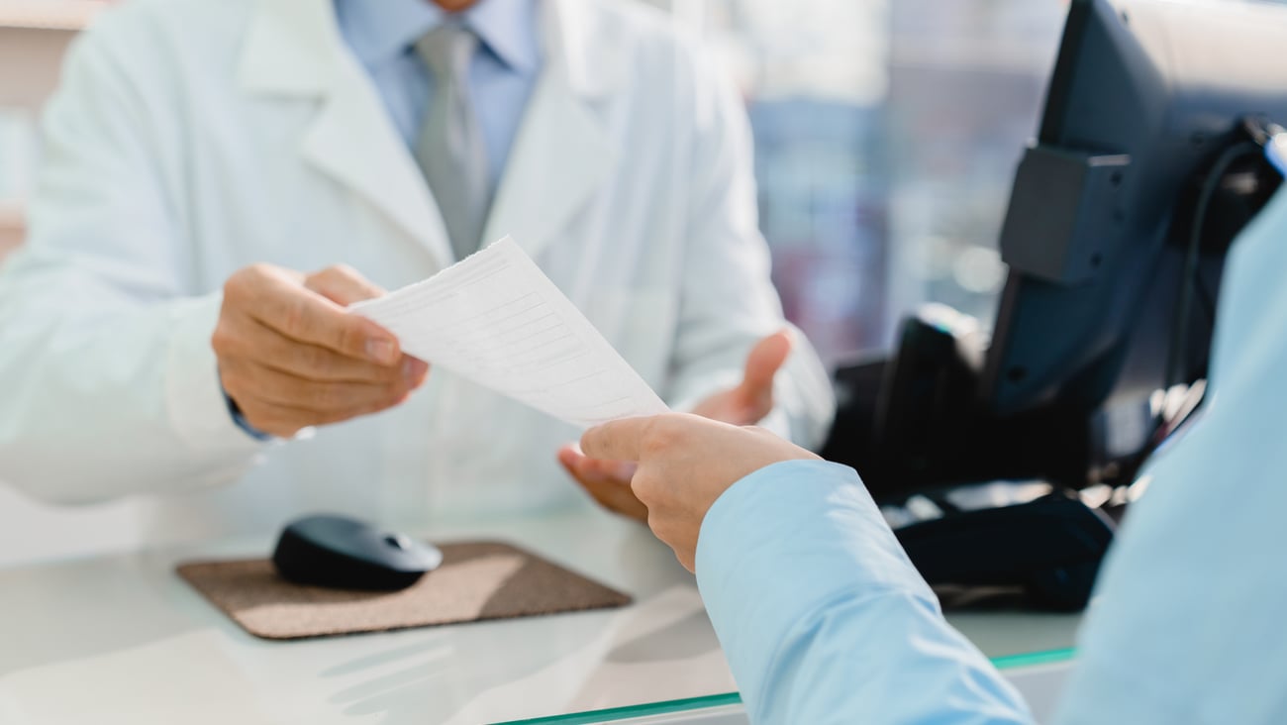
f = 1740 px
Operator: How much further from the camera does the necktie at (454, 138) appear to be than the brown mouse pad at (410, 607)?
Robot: It's 38.9 cm farther away.
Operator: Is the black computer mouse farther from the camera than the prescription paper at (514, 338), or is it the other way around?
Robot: The black computer mouse is the more distant one.
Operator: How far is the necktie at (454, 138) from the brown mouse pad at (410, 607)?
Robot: I get 50.1 cm.
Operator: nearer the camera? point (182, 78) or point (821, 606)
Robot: Point (821, 606), I think.
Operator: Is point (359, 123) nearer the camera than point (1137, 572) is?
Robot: no
